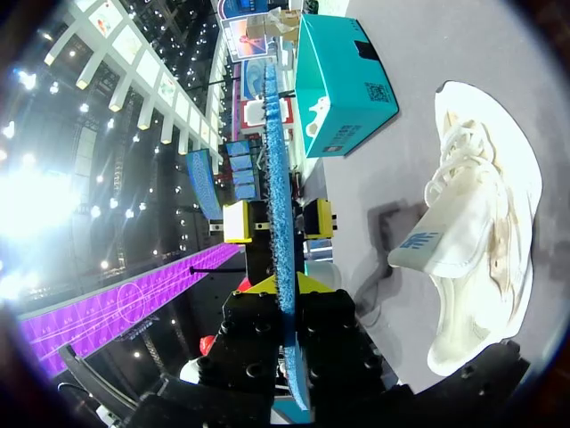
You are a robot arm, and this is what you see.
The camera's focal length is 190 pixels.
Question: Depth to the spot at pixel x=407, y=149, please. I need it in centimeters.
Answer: around 28.1 centimeters

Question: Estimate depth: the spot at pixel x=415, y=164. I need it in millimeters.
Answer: around 266 millimeters

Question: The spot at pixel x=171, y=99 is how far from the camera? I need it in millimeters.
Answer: around 5625 millimeters

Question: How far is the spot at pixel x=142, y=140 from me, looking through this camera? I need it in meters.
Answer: around 4.817 meters

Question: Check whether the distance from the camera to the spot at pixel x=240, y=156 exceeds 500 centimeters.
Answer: yes

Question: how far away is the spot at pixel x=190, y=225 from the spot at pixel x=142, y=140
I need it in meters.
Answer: around 4.133 meters

